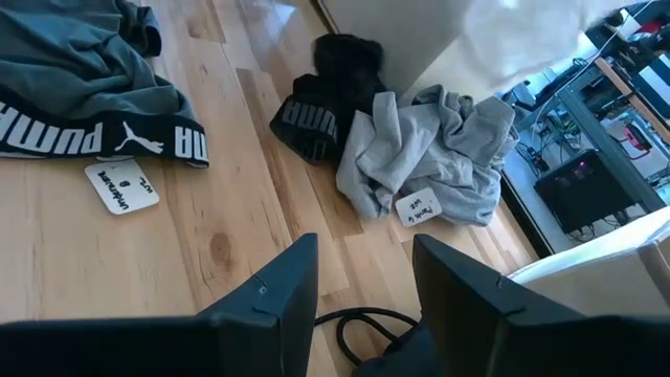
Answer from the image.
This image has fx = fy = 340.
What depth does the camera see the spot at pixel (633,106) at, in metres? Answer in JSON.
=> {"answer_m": 2.455}
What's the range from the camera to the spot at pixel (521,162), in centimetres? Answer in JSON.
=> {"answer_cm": 296.8}
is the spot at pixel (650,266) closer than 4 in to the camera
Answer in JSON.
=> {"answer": false}
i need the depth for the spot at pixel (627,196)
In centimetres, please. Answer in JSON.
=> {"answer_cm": 239.8}
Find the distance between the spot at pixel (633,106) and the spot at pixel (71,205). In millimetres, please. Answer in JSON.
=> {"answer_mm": 3280}
